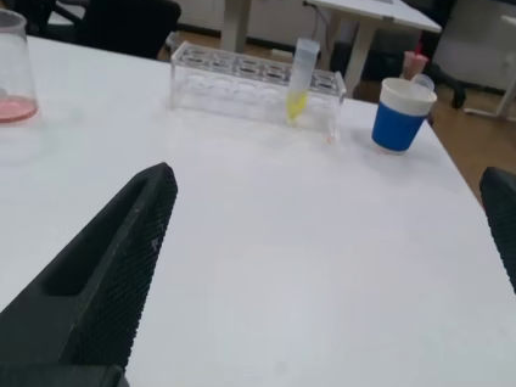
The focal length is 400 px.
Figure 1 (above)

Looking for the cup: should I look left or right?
Right.
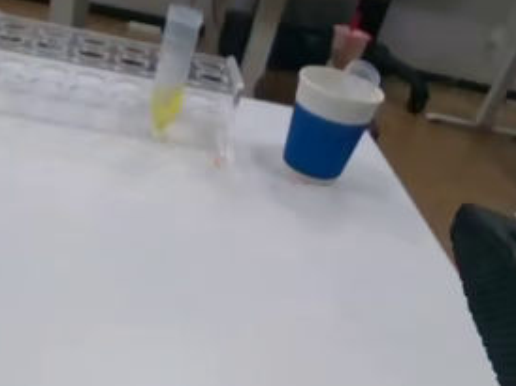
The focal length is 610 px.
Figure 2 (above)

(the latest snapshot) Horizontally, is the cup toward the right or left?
Right.
